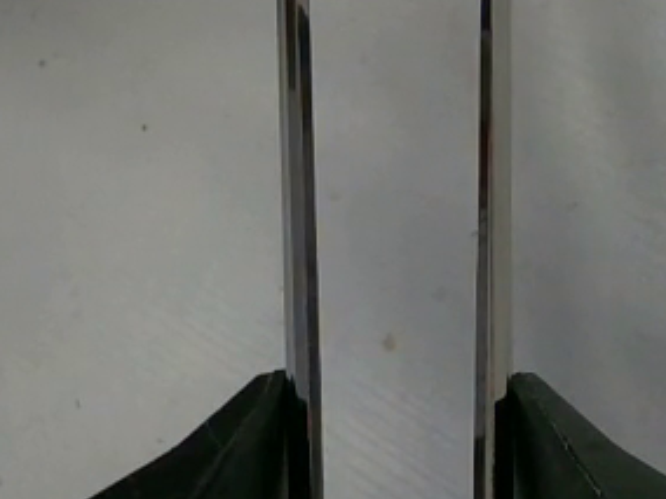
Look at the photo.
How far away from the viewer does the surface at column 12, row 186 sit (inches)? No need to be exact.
13 inches
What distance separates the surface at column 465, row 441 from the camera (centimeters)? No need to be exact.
25 centimeters
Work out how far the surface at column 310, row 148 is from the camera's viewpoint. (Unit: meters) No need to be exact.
0.28 meters
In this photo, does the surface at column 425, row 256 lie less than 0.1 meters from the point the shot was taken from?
no
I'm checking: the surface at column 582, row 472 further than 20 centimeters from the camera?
no
